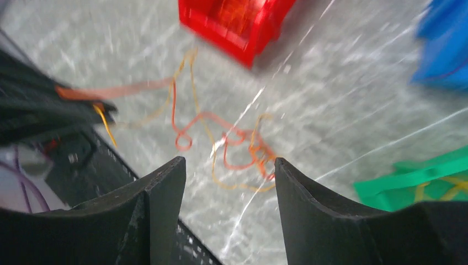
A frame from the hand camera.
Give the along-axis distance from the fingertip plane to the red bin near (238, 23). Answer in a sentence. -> Along the gripper's pointing direction, the red bin lies ahead of the fingertips by 242mm.
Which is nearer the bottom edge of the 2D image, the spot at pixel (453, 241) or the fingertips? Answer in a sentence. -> The spot at pixel (453, 241) is nearer the bottom of the 2D image than the fingertips.
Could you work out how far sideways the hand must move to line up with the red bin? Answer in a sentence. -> The lateral move that lines the hand up with the red bin is 4mm right.
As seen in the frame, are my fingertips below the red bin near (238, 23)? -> Yes.
